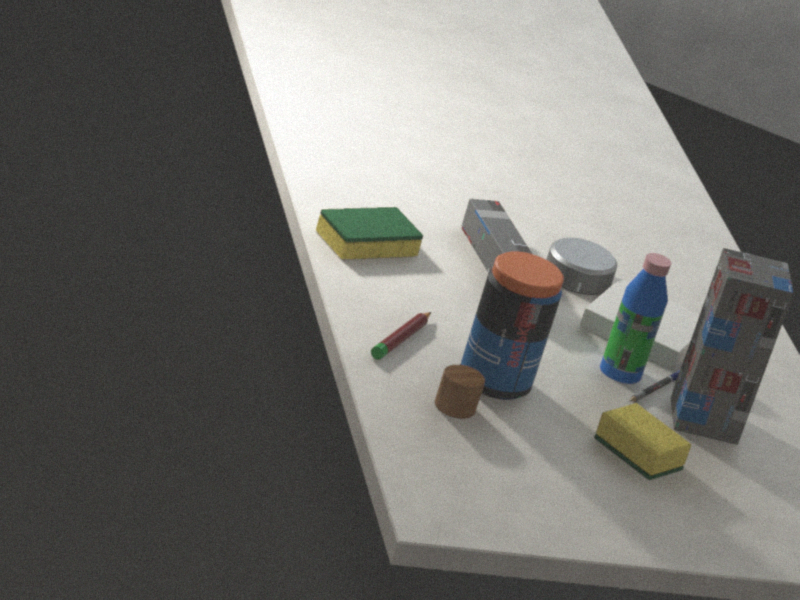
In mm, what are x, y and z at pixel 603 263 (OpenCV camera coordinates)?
(246, -44, 3377)

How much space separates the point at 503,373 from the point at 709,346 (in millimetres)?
230

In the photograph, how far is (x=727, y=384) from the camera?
310.8 cm

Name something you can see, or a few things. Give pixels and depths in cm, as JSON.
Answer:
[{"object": "cylinder", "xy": [459, 391], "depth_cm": 302.2}, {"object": "box", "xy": [731, 346], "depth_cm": 308.5}]

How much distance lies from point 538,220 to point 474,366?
1.547ft

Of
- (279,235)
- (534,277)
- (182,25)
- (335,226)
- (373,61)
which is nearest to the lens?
(534,277)

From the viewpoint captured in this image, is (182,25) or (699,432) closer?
(699,432)

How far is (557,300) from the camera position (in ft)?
10.025

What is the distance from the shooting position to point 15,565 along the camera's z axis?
13.142 feet

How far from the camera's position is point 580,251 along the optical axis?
339.0 centimetres

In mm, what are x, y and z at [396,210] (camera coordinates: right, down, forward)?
(-4, -108, 3371)

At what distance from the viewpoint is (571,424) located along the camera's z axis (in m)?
3.091

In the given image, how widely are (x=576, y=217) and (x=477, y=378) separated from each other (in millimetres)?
563

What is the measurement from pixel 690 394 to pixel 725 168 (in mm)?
2793

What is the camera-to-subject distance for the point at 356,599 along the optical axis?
4148mm

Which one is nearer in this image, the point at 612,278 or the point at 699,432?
the point at 699,432

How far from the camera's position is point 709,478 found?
3065 millimetres

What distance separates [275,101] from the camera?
3.625m
